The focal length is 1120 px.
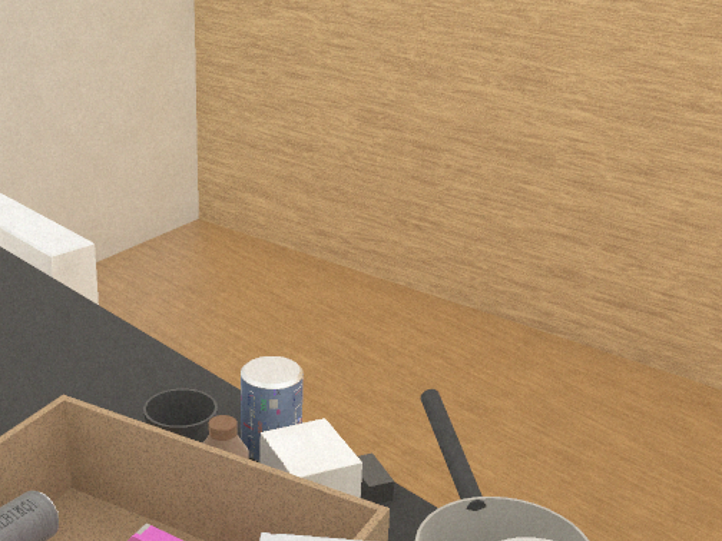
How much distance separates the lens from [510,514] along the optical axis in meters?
1.139

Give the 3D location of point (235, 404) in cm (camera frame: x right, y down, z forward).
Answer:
(-16.3, 17.4, 145.2)

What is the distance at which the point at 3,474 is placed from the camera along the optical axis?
1.151m

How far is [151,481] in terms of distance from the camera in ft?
3.932

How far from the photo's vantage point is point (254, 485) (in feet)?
3.704

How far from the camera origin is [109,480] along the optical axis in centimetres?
122.9

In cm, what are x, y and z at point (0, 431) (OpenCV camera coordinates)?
(-44.5, 19.9, 136.8)

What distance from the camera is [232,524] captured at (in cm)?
116.4

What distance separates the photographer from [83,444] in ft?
4.028

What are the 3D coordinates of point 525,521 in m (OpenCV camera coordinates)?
(0.165, 0.254, 1.137)

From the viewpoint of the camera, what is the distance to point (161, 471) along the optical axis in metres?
1.185

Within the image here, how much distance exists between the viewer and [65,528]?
1.198m
